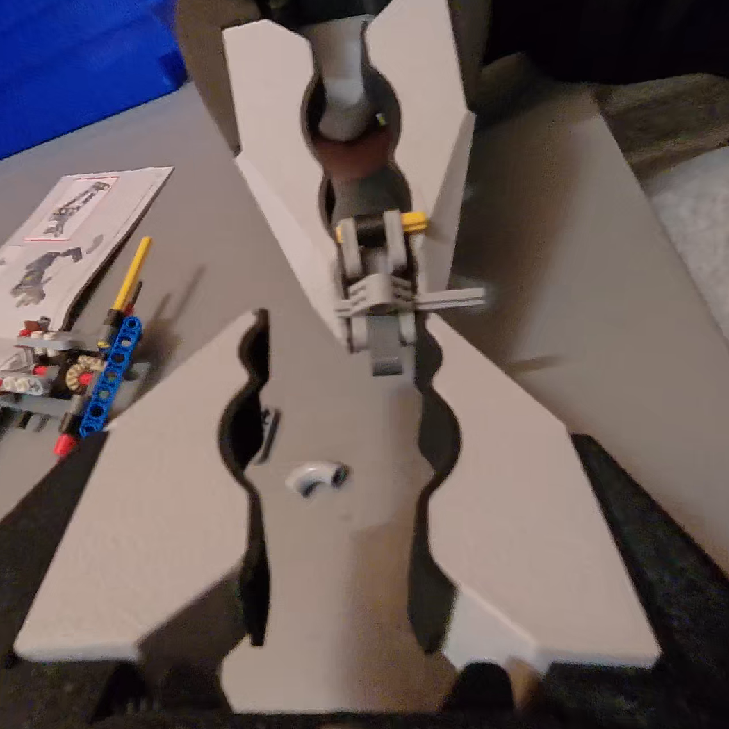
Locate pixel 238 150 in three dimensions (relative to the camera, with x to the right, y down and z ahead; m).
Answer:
(-0.037, -0.061, 0.161)

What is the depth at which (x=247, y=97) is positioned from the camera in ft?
0.534

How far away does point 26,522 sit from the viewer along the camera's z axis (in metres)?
0.075

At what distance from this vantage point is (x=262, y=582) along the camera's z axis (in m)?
0.165

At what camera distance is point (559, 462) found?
9.0 centimetres

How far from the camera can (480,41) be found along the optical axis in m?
0.164

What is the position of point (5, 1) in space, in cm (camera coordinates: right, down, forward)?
(-22.0, -22.1, 33.7)

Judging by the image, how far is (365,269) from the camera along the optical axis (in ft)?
0.499

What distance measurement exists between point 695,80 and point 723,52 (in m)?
1.298

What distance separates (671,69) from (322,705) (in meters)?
0.290

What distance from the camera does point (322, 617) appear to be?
0.168 meters

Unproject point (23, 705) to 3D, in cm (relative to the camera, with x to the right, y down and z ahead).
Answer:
(-3.5, 3.5, 5.5)

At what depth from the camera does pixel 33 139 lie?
1.391 ft

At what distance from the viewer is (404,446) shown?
7.57 inches
